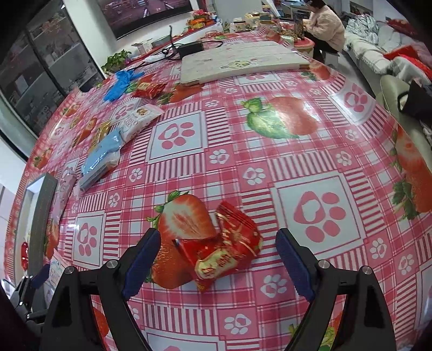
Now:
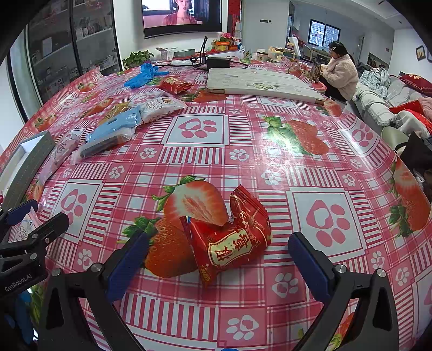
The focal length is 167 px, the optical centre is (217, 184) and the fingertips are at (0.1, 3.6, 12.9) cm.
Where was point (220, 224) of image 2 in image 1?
[208, 236]
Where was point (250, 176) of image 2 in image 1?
[232, 180]
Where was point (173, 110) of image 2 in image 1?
[150, 120]
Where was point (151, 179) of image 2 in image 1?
[143, 201]
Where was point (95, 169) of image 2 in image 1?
[96, 200]
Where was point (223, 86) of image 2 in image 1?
[197, 76]
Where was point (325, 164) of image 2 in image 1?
[314, 145]
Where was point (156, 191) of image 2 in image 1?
[149, 212]
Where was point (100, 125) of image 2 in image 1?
[90, 155]
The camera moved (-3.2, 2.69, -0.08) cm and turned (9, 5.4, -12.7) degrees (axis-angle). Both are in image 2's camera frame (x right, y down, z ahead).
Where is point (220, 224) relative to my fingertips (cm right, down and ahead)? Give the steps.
Same point in image 1: (208, 236)
Lens distortion: small
Corrected for the turn = (208, 236) rotated by (-9, -5.4, 12.7) degrees = (176, 262)
Parallax in x = 176 - 220 = -44 px
Pixels from centre = 176 - 217 = -41 px
Depth = (focal length * move right - pixels from centre * move ahead) / parallax = (167 * (-3.2) - (-41) * (-0.08)) / (-44) = (-534.4 - 3.28) / (-44) = -537.68 / (-44) = 12.2 cm
Right of the camera = (x - centre x) * depth / focal length = (220 - 217) * 12.2 / 167 = 0.2 cm
Down from the camera = (y - centre y) * depth / focal length = (224 - 184) * 12.2 / 167 = 2.9 cm
From the fingertips = (right, down, depth) - fingertips = (0.2, 2.9, 12.2) - (0.1, 3.6, 12.9) = (0.1, -0.7, -0.7) cm
Between the fingers? yes
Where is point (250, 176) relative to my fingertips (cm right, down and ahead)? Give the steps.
Same point in image 1: (232, 180)
Lens distortion: small
Corrected for the turn = (232, 180) rotated by (-9, -5.4, 12.7) degrees = (214, 208)
Parallax in x = 214 - 250 = -36 px
Pixels from centre = 214 - 217 = -3 px
Depth = (focal length * move right - pixels from centre * move ahead) / parallax = (167 * (-3.2) - (-3) * (-0.08)) / (-36) = (-534.4 - 0.24) / (-36) = -534.64 / (-36) = 14.9 cm
Right of the camera = (x - centre x) * depth / focal length = (250 - 217) * 14.9 / 167 = 2.9 cm
Down from the camera = (y - centre y) * depth / focal length = (176 - 184) * 14.9 / 167 = -0.7 cm
From the fingertips = (right, down, depth) - fingertips = (2.9, -0.7, 14.9) - (0.1, 3.6, 12.9) = (2.8, -4.3, 2.0) cm
Between the fingers? no
